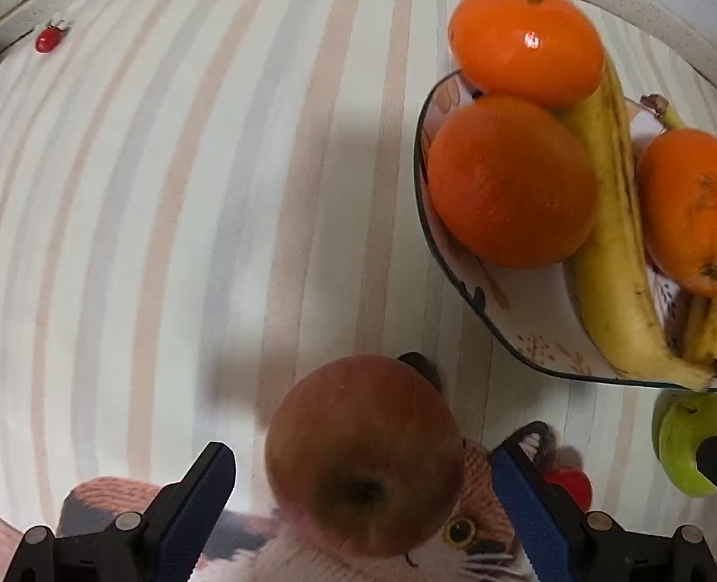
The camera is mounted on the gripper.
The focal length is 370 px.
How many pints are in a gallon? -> 8 pints
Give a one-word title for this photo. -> Fruit
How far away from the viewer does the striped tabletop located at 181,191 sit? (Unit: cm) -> 15.6 cm
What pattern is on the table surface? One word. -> Stripes
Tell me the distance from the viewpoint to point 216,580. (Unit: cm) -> 12.3 cm
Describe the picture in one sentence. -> A gripper hovers over an apple on a table, with a dish of oranges and bananas beside it.
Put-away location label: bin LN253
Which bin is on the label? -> Bin LN253
